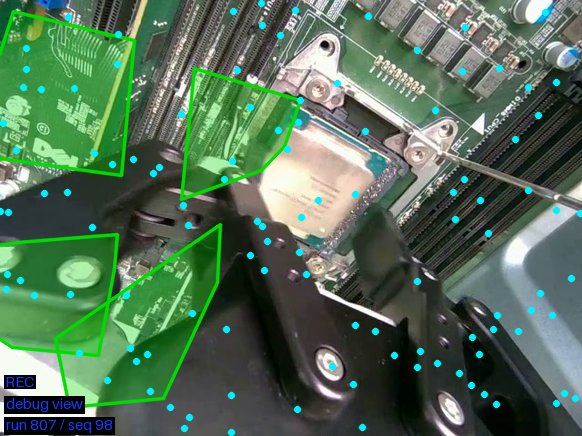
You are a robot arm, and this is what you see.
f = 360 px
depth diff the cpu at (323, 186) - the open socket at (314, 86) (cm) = 2.1
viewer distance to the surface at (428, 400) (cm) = 6.6
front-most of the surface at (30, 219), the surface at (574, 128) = surface at (30, 219)
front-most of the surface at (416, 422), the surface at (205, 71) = surface at (416, 422)
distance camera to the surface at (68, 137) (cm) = 15.0
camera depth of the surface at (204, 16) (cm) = 12.0
